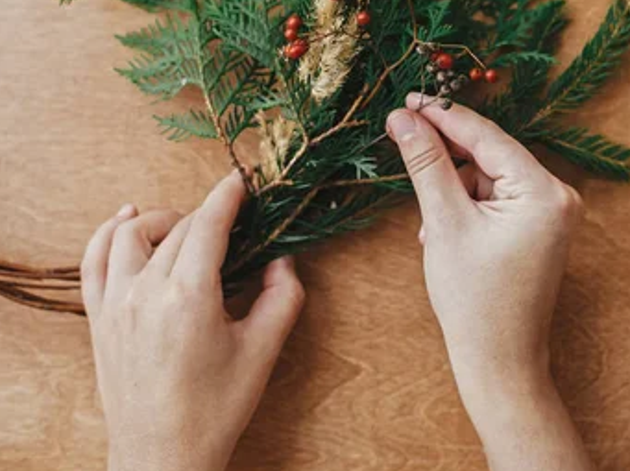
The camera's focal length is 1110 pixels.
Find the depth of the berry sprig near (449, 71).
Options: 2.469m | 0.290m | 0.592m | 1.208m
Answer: 0.592m
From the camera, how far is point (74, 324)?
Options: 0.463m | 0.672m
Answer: 0.672m
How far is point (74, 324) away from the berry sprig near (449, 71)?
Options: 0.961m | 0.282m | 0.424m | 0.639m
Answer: 0.282m
